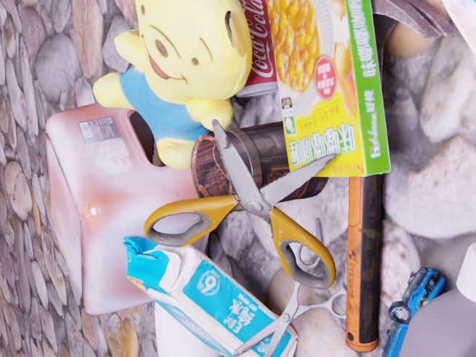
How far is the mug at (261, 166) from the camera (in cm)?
65.1
